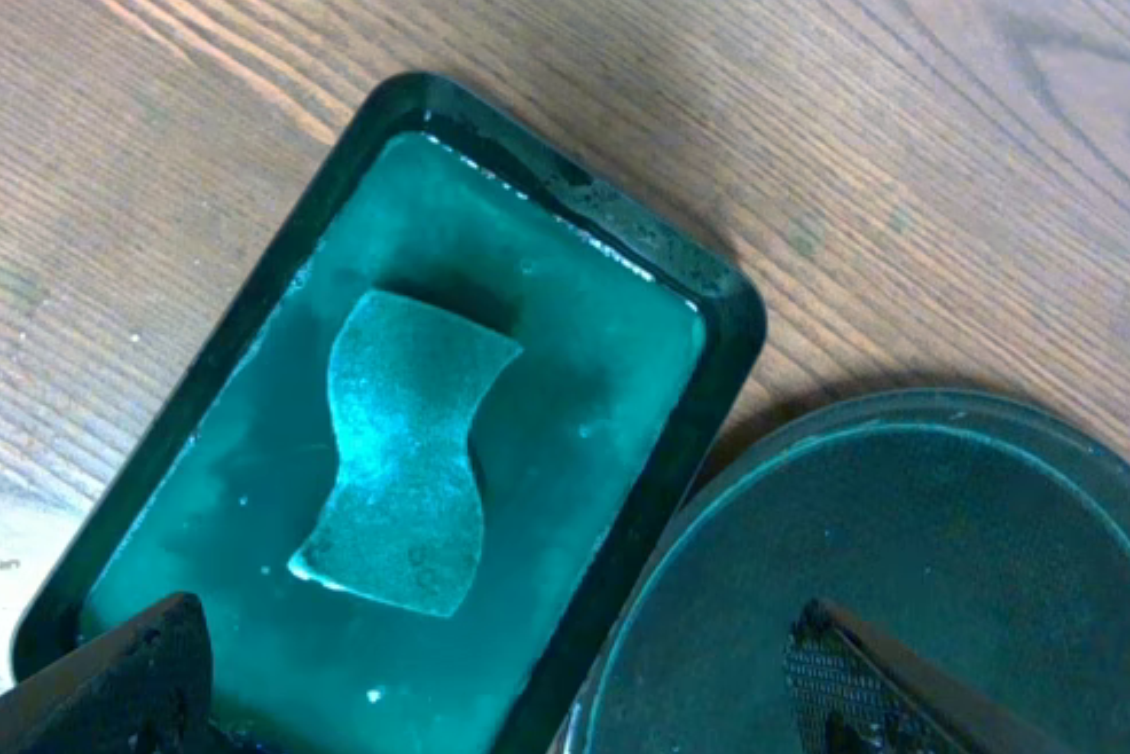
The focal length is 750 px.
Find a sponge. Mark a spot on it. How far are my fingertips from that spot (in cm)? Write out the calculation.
Where the fingertips would meet: at (493, 639), depth ≈ 9.5 cm
Sponge: at (404, 457), depth ≈ 29.3 cm
Ahead = object depth − fingertip depth = 29.3 − 9.5 = 19.8 cm
Right of the fingertips ≈ -3.7 cm
Down from the fingertips ≈ -0.2 cm
Straight-line distance = √(ahead² + right² + down²) = √(19.8² + (-3.7)² + (-0.2)²) = 20.1 cm
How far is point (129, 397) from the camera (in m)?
0.30
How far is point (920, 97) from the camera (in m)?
0.38
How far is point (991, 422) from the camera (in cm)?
35.7
